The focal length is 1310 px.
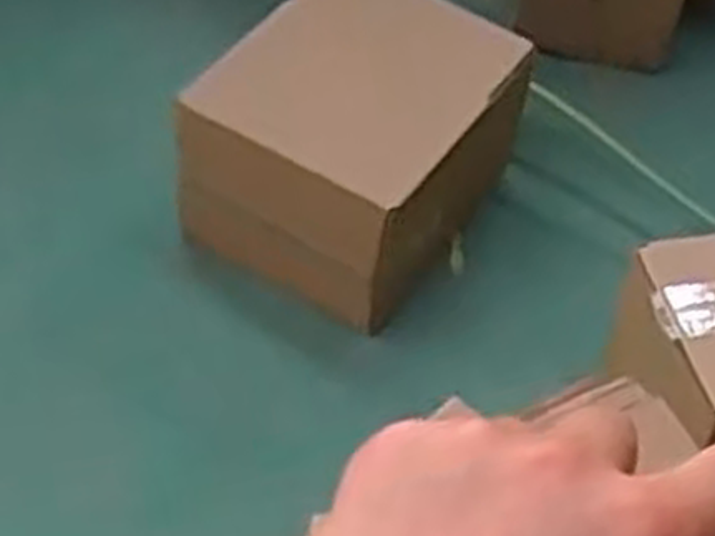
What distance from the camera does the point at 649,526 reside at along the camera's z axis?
265mm

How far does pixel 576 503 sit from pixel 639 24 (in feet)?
3.517

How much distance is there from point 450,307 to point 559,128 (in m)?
0.202

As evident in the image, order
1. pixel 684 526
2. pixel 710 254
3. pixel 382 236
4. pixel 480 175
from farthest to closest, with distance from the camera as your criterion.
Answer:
pixel 480 175 → pixel 382 236 → pixel 710 254 → pixel 684 526

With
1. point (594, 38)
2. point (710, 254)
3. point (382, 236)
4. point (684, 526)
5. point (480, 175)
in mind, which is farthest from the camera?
point (594, 38)

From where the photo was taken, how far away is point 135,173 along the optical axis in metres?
1.184

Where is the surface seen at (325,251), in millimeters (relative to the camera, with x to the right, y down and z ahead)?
(-24, -13, 1013)

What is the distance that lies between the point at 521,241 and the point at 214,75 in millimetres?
336

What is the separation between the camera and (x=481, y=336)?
1102 millimetres

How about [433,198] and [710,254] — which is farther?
[433,198]

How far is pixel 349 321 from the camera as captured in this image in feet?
3.523

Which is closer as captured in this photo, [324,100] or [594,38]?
[324,100]

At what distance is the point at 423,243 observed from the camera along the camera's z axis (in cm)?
108.9

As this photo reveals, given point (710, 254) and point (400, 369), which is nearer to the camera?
point (710, 254)

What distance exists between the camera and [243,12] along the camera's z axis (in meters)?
1.285

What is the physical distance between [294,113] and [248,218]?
93 millimetres

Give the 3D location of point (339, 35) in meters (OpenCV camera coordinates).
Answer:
(-0.015, -0.188, 1.062)

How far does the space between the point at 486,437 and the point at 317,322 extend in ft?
2.638

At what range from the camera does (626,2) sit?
1.259 m

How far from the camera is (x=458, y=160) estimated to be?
1.090 m

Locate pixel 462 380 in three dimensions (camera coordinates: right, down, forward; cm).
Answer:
(8.6, 9.2, 106.9)

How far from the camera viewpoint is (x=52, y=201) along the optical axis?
3.851ft

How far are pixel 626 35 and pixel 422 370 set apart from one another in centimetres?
43.1
